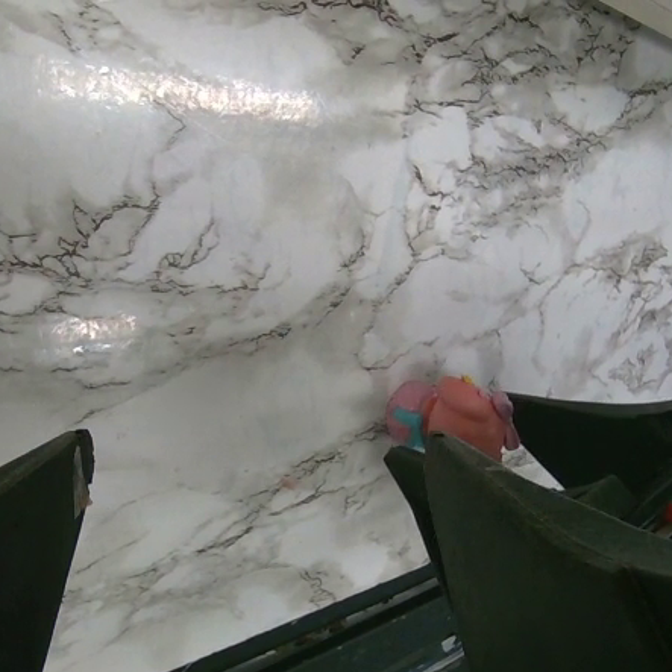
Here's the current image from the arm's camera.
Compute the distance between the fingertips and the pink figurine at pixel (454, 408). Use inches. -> 6.5 in
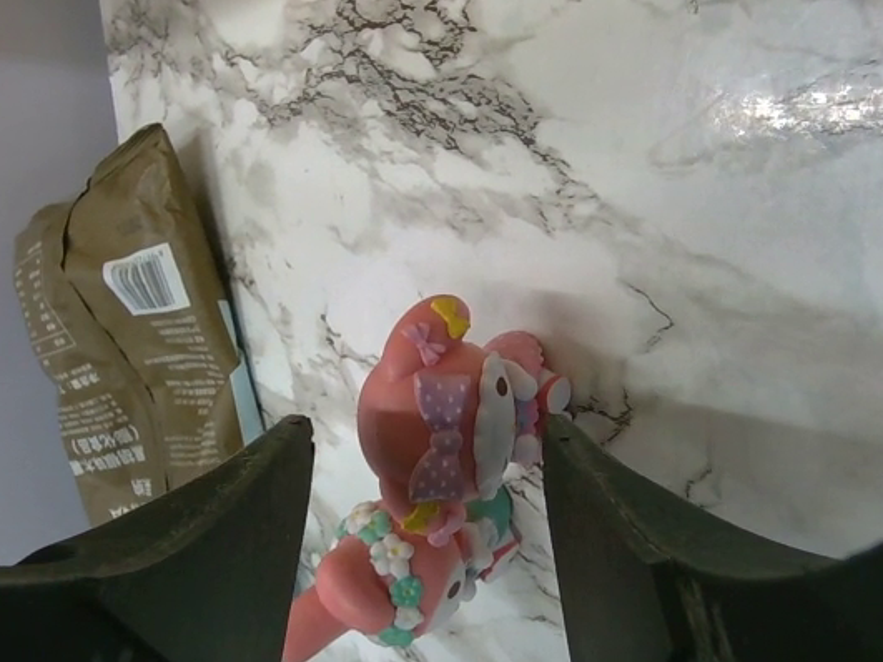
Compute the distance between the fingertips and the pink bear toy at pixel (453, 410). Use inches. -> 0.4 in
